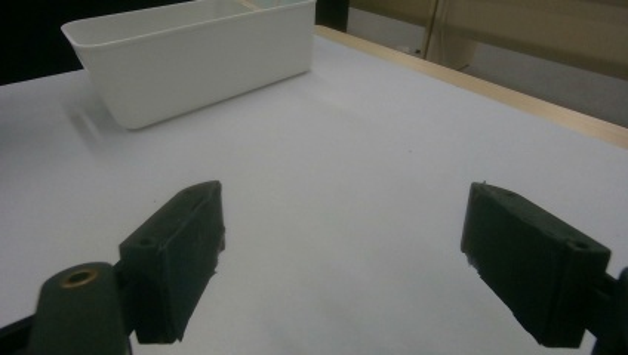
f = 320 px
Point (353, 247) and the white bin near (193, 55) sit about 0.261 meters from each other.
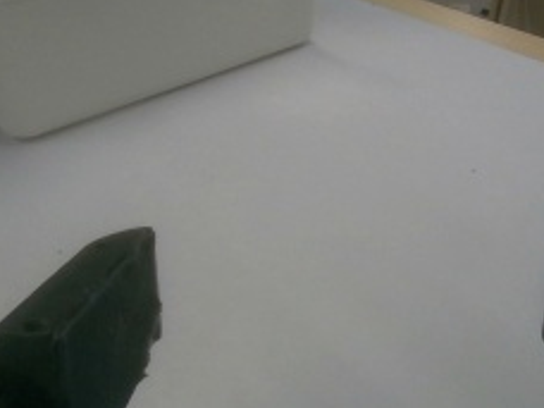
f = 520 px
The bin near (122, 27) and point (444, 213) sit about 0.240 meters from each other.
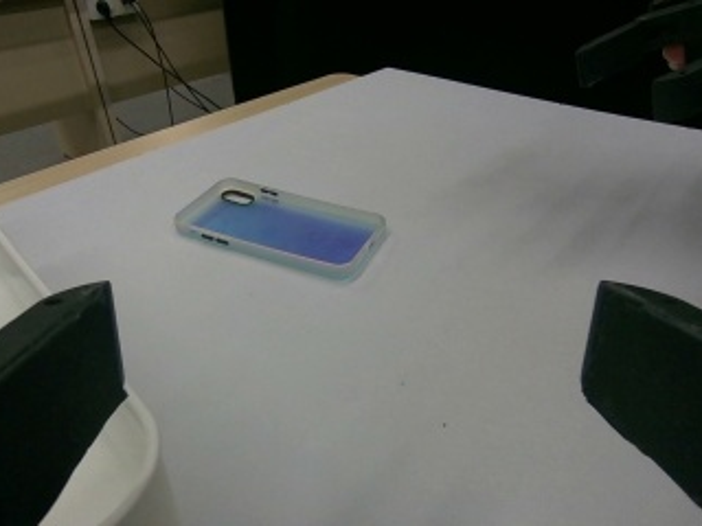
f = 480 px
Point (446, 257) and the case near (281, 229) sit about 0.121 meters from each other.
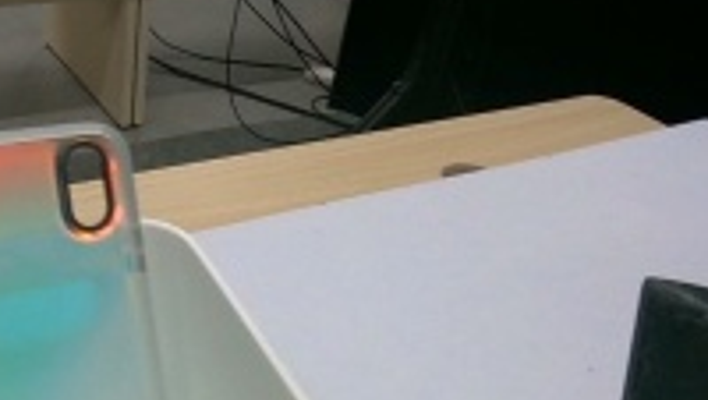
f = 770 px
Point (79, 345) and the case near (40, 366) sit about 0.014 meters from each other.
